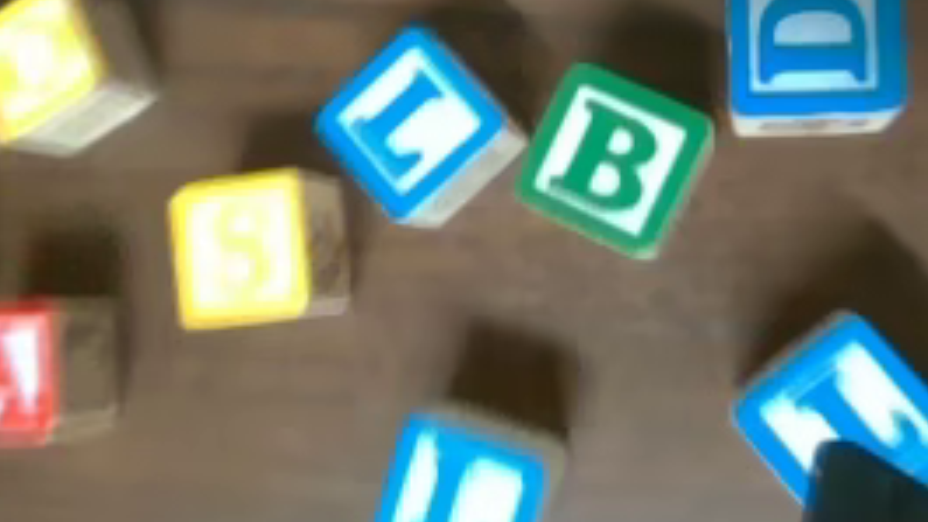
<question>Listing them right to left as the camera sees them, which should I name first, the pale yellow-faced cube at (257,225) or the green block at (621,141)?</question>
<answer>the green block</answer>
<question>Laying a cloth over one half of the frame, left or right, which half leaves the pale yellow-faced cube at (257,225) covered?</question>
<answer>left</answer>
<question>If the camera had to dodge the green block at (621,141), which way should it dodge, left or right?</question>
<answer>left</answer>
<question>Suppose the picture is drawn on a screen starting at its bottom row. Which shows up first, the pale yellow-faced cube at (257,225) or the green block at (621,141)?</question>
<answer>the pale yellow-faced cube</answer>
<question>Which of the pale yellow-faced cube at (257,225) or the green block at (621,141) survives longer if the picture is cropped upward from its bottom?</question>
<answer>the green block</answer>
